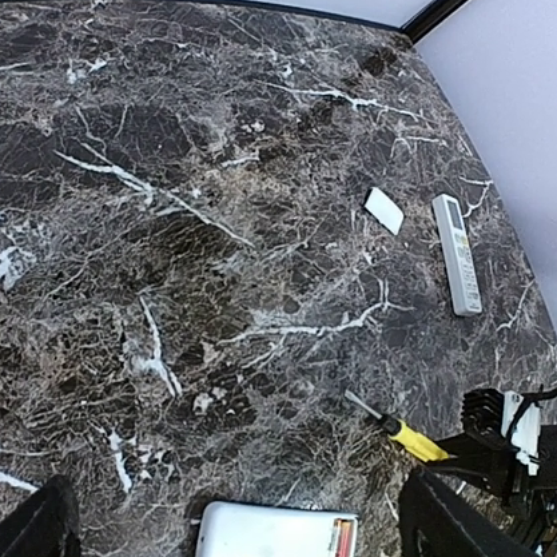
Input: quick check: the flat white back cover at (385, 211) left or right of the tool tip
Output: right
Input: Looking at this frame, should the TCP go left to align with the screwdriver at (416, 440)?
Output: no
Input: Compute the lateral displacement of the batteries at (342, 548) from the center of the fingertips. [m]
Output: right by 0.083 m
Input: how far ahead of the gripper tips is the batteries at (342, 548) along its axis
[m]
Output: 0.117 m
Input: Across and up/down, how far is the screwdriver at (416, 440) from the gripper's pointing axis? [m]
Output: right by 0.160 m / down by 0.207 m
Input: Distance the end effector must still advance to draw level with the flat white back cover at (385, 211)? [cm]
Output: 38.4 cm
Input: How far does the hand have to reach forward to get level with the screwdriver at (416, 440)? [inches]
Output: 8.0 in
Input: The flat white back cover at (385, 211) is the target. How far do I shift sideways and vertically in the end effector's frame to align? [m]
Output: right by 0.159 m / down by 0.059 m
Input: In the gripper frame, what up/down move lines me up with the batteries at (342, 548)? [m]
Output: down by 0.236 m
